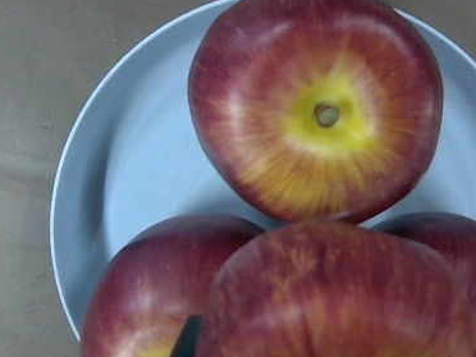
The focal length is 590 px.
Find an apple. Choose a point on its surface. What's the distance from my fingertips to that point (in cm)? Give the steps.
Where the fingertips would meet: pixel (318, 345), depth ≈ 16.0 cm
Apple: pixel (315, 83), depth ≈ 16.5 cm
Ahead = object depth − fingertip depth = 16.5 − 16.0 = 0.5 cm
Right of the fingertips ≈ 0.0 cm
Down from the fingertips ≈ -7.1 cm
Distance = √(ahead² + right² + down²) = √(0.5² + 0.0² + (-7.1)²) = 7.1 cm
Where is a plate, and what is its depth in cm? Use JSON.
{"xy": [136, 168], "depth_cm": 23.7}
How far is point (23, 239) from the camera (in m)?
0.247
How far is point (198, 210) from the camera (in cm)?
23.6
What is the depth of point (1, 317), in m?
0.252
